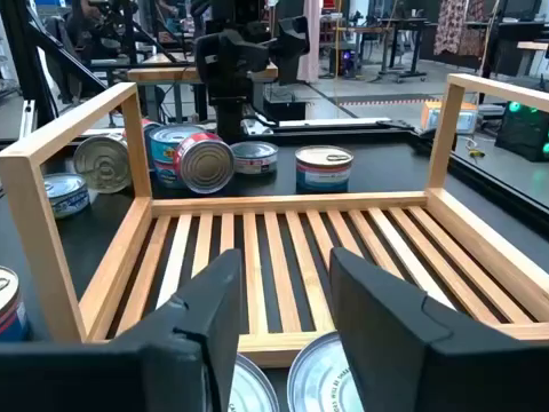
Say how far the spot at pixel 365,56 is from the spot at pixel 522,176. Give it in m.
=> 2.669 meters
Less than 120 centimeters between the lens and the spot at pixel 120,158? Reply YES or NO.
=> YES
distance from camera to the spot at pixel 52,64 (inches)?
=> 26.2 inches
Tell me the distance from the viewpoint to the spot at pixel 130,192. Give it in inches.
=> 21.4 inches
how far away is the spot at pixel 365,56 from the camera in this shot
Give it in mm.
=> 4766 millimeters
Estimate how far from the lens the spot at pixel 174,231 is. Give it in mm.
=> 448 millimeters
